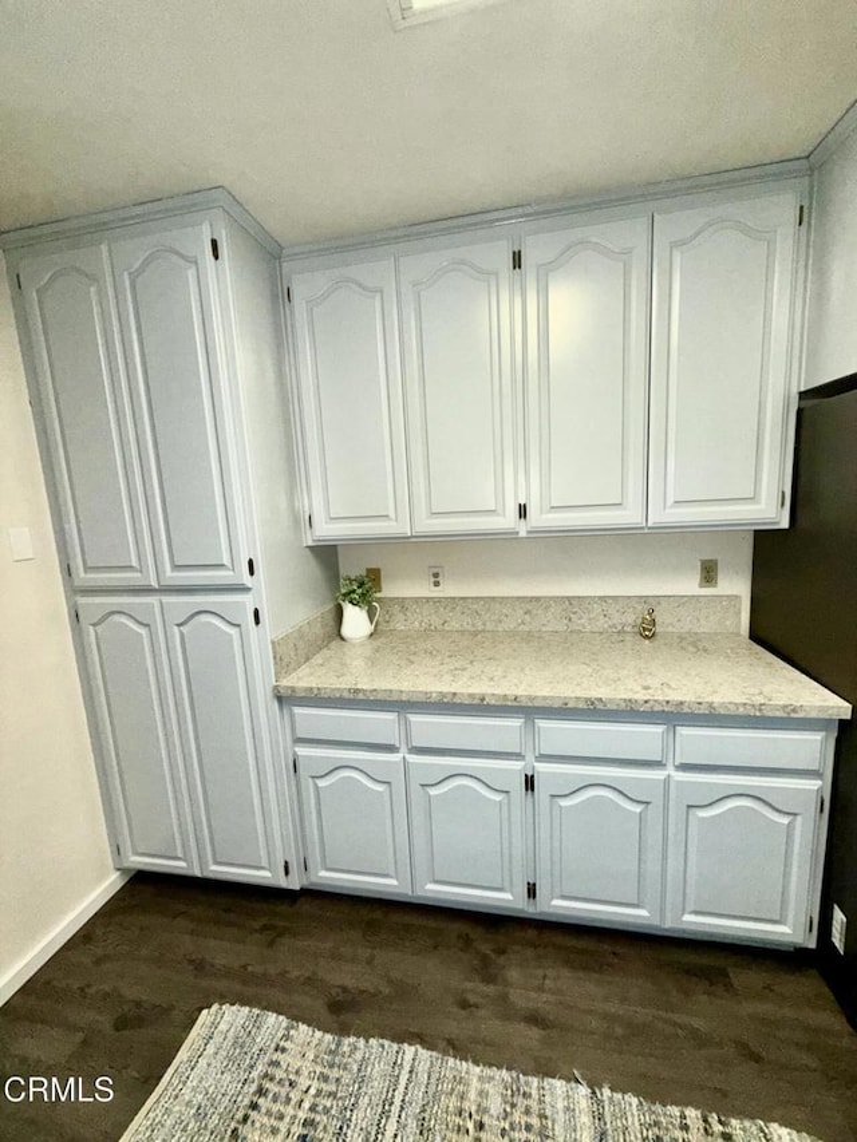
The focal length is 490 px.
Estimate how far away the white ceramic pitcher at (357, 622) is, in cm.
208.8
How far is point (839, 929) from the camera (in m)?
1.38
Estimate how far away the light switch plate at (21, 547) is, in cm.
166.1
